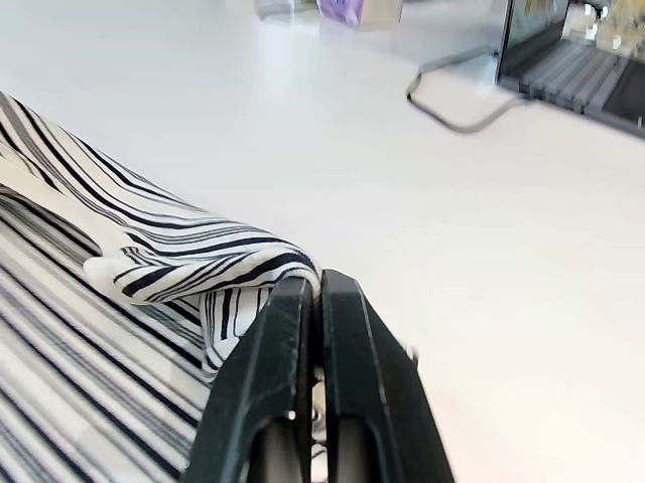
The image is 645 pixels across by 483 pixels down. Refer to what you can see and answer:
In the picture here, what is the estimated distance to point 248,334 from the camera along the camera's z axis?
66mm

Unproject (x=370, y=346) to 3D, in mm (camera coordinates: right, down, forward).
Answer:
(10, 18, 62)

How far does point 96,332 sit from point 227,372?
13.4 centimetres

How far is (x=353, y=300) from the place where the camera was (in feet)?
0.243

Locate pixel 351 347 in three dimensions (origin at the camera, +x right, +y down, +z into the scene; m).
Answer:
(0.006, 0.018, 0.062)

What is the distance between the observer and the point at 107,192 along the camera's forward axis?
0.627ft

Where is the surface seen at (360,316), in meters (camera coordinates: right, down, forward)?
(0.009, 0.013, 0.069)

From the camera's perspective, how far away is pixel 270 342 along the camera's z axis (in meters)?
0.063

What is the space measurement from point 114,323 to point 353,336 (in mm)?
146

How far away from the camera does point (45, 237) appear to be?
0.186 meters

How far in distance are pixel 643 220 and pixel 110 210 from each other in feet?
1.499

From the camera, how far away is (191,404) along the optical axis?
0.140m

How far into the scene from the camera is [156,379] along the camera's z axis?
0.473ft

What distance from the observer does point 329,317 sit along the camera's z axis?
2.71 inches

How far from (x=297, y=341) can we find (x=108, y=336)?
0.450 ft

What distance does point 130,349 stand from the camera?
15.0 centimetres
